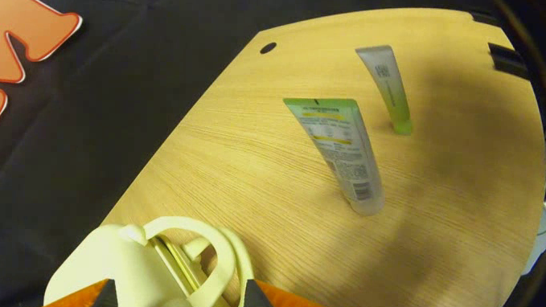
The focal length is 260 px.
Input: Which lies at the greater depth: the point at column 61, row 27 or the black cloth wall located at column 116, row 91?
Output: The black cloth wall located at column 116, row 91.
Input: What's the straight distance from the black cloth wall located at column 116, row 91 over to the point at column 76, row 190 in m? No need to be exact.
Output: Approx. 0.33 meters.
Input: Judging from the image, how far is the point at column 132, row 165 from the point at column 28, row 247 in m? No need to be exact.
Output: Approx. 0.44 meters.
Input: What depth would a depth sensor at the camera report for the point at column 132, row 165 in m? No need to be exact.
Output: Approx. 0.64 meters.
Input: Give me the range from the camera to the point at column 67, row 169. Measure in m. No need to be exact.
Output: Approx. 0.51 meters.
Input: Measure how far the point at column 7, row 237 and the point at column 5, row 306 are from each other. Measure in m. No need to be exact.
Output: Approx. 0.35 meters.
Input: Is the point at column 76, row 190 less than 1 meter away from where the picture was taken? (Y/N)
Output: Y.
